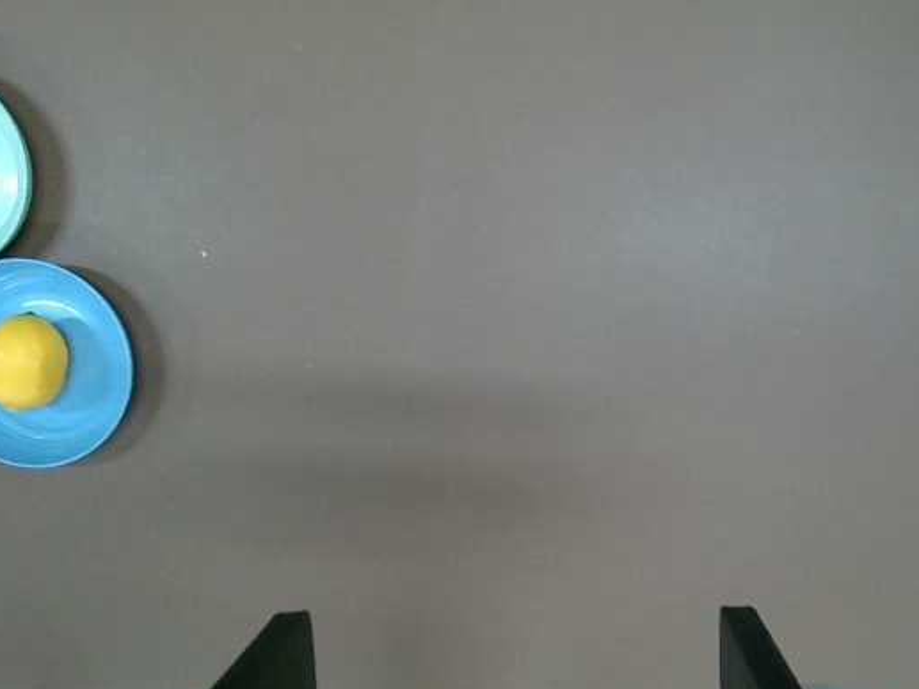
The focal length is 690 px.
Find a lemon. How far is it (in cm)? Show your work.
Position in the image: (25, 361)
Edge pixels: (29, 313), (29, 409)
Size in pixels = 409 - 313 = 96 px
True size ≈ 8.9 cm
Distance from the camera = focal length · true size / size in pixels = 690 · 8.9 / 96 = 64.0 cm
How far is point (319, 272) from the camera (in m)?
0.649
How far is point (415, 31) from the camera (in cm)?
62.0
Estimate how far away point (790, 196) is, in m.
0.625
